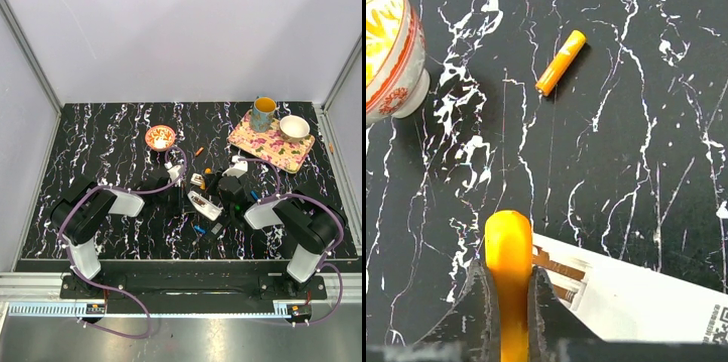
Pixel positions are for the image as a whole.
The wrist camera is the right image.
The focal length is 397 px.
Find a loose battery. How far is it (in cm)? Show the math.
Pixel: (561, 64)
Edges: (541, 92), (582, 33)
Size in pixels = √((582 − 541)² + (92 − 33)²) = 72 px
True size ≈ 4.5 cm
Depth = focal length × true size ÷ size in pixels = 397 × 4.5 ÷ 72 = 24.8 cm
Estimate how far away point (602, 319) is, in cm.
17.1
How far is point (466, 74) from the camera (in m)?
0.31
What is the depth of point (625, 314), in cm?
16.6
